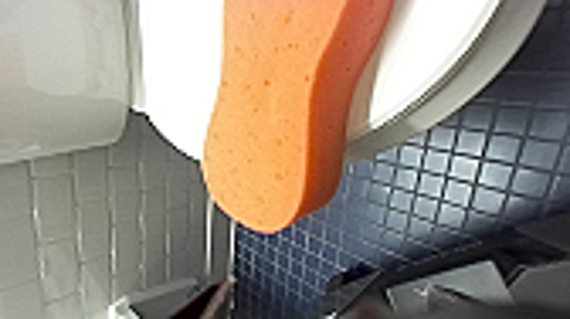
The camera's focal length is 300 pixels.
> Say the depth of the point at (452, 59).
7.5 inches
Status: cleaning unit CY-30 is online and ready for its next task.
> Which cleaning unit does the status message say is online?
The status message says that cleaning unit CY-30 is online.
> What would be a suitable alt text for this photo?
An orange sponge in front of a white fixture, with small dark blue tiles behind it.
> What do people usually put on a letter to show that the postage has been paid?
A postage stamp
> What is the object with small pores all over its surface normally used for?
It is a sponge, normally used for washing and wiping surfaces.
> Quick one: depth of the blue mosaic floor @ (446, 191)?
24.0 inches
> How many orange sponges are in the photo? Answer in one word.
One
